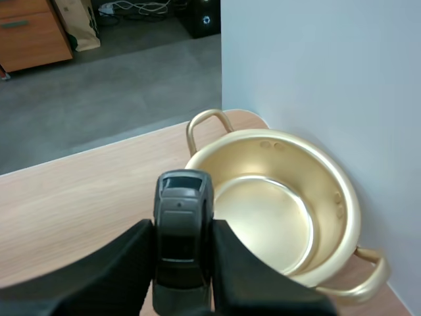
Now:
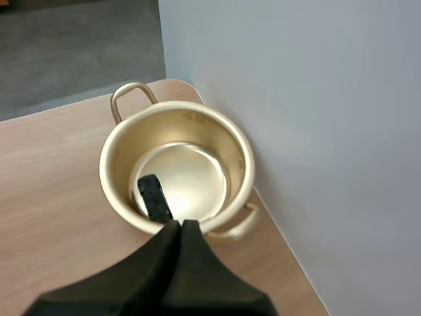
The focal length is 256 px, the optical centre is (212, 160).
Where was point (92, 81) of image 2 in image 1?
[139, 120]
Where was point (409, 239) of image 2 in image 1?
out of view
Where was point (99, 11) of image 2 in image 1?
[147, 58]
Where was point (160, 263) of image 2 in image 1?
on the gripper
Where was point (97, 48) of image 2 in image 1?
[144, 90]
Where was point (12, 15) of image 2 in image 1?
[75, 67]
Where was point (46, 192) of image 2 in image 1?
[111, 229]
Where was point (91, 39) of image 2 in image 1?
[139, 82]
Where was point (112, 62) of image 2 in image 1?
[158, 102]
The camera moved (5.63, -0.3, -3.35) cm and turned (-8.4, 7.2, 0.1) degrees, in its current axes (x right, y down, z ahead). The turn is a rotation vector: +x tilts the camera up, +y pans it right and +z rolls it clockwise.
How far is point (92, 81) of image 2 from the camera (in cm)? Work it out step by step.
Same point in image 1: (139, 120)
Lens distortion: small
With the camera's turn undone = (139, 120) rotated by (8.4, -7.2, -0.1) degrees = (99, 78)
Parallax in x = 99 - 92 = 7 px, too small to triangulate
Estimated depth: about 132.9 cm
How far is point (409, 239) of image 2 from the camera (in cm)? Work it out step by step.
Same point in image 1: out of view, so can't triangulate
Estimated depth: about 15.5 cm
